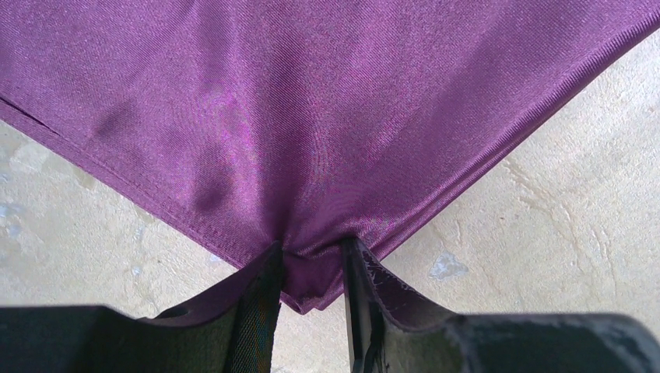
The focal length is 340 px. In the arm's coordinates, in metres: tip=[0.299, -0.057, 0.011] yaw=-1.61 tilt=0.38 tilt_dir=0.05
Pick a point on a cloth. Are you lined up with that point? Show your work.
Cloth: at (294, 122)
Going straight down, the gripper lands at: (317, 246)
Error right in the picture: about -0.007 m
Error up in the picture: about 0.056 m
Picture right, in the arm's axes = (cos(yaw), sin(yaw)) = (cos(-1.61), sin(-1.61)) = (-0.039, -0.999)
Picture up, in the arm's axes = (-sin(yaw), cos(yaw)) = (0.999, -0.039)
Move = error right * picture right + error up * picture up = -0.007 * (-0.039, -0.999) + 0.056 * (0.999, -0.039) = (0.056, 0.005) m
Goal = tip + move = (0.299, -0.057) + (0.056, 0.005) = (0.355, -0.052) m
Distance to move = sqrt(0.056^2 + 0.005^2) = 0.056 m
Lined up (within 0.02 m)? 0.056 >= 0.02, so no
